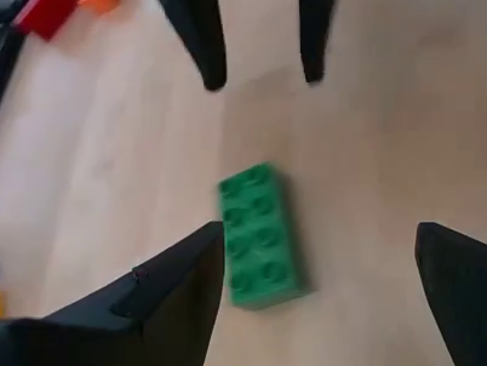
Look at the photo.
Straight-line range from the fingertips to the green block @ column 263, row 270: 0.064 metres.
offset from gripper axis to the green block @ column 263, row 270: 0.019 metres left; 0.039 metres down.
